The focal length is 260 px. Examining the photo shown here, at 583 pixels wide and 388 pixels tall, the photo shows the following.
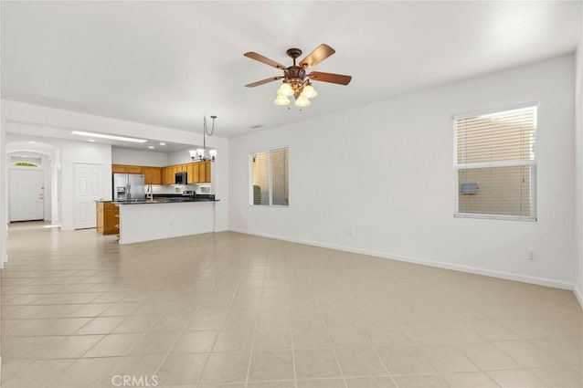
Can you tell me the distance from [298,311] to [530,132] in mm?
3726

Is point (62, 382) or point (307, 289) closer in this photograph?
point (62, 382)

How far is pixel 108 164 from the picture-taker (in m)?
8.44

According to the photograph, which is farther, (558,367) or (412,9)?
(412,9)

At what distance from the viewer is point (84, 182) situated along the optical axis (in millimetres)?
8076

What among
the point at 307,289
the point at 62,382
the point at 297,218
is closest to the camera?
the point at 62,382

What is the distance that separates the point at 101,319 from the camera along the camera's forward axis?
2.44 meters

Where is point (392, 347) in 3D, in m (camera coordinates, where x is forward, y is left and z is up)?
(2.03, -0.78, -1.19)

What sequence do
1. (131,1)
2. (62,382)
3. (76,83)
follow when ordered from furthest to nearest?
1. (76,83)
2. (131,1)
3. (62,382)

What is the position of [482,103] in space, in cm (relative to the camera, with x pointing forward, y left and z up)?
(369, -269, 128)

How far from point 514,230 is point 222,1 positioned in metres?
4.29

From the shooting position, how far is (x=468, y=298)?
291 cm

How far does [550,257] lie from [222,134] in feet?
22.9

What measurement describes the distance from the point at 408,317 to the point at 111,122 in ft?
21.2

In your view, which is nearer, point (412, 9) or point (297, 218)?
point (412, 9)

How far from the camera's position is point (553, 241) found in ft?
10.5

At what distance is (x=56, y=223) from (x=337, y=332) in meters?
11.0

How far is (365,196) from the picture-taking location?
4.90 metres

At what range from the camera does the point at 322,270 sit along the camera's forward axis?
13.0ft

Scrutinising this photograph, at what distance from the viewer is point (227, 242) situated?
240 inches

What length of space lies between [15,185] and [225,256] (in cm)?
1054

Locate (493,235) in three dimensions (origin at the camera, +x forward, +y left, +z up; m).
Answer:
(3.59, -2.78, -0.58)

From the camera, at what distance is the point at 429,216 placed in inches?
164
